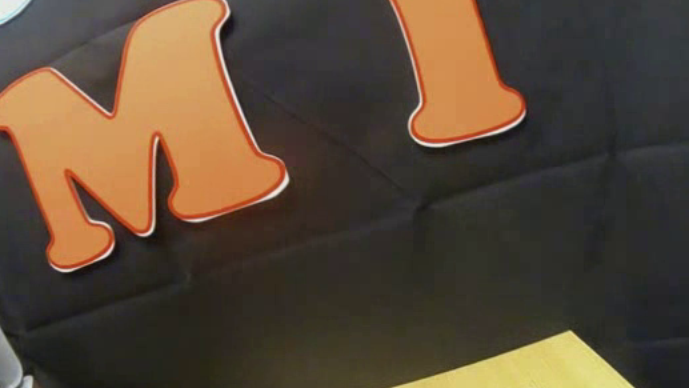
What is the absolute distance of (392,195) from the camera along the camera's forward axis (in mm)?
606

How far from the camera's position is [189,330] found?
59.1 cm

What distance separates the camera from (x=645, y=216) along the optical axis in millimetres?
657

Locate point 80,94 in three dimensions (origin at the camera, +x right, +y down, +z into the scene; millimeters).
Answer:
(-363, -178, 505)

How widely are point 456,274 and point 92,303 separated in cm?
57.5

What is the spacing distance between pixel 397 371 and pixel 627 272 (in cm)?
49.1

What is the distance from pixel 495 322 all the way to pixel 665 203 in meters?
0.42

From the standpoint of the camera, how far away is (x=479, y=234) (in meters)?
0.63

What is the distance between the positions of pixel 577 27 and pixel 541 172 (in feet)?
1.04

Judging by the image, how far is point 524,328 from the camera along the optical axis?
666 millimetres

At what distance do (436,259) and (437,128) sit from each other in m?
0.22

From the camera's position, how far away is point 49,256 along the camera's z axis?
0.53 metres

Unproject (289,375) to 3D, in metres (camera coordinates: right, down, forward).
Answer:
(-0.090, 0.326, 0.623)

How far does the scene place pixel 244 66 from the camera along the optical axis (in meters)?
0.55

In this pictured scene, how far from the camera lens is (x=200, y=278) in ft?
1.90

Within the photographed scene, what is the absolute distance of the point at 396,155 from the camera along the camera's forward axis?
0.60m

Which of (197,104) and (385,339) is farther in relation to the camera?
(385,339)

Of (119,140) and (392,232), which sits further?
(392,232)

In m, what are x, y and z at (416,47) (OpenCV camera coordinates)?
(0.102, -0.247, 0.590)

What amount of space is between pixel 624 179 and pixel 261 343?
70.0cm
